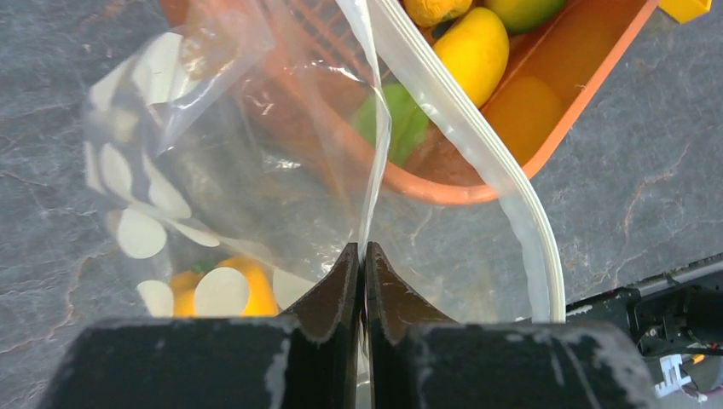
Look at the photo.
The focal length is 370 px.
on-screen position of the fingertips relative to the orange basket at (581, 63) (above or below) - below
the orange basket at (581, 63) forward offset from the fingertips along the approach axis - 0.142 metres
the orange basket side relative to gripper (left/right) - right
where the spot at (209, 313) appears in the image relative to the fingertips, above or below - below
